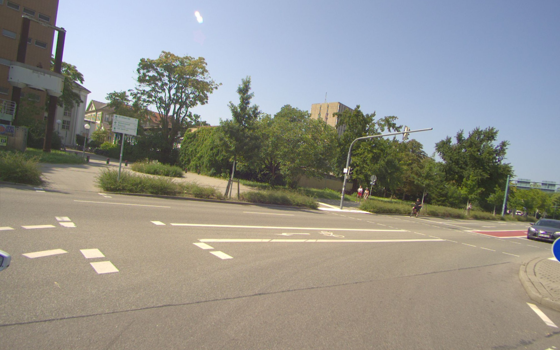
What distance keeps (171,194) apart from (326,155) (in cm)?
1410

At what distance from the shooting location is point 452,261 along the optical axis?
26.2ft

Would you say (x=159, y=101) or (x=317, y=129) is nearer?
(x=317, y=129)

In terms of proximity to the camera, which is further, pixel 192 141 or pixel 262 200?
pixel 192 141

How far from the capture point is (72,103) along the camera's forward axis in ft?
215

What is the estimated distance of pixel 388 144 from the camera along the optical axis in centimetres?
3493

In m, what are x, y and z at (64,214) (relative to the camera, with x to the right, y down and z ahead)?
(-5.34, 0.75, 7.07)

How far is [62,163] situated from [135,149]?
24.4 meters

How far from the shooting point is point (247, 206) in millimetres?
15566

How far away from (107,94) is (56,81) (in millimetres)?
22060

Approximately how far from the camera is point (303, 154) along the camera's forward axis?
999 inches

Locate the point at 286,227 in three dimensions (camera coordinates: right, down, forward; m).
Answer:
(0.20, 1.49, 10.05)

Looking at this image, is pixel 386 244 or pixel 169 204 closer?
pixel 386 244

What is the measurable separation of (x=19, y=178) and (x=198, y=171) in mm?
23179

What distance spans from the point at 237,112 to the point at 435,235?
1188 centimetres

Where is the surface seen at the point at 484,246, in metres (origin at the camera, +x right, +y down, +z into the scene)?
(8.58, 2.58, 12.19)

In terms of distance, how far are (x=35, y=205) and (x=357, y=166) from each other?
38789 millimetres

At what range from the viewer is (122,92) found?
47.6 meters

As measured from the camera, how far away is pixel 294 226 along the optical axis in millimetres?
10435

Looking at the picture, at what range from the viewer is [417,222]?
19.9 metres

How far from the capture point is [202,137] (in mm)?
36542

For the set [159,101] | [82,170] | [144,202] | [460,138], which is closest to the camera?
[144,202]

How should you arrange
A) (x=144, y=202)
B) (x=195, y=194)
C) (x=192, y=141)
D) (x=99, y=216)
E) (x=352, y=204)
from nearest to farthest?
1. (x=99, y=216)
2. (x=144, y=202)
3. (x=195, y=194)
4. (x=352, y=204)
5. (x=192, y=141)
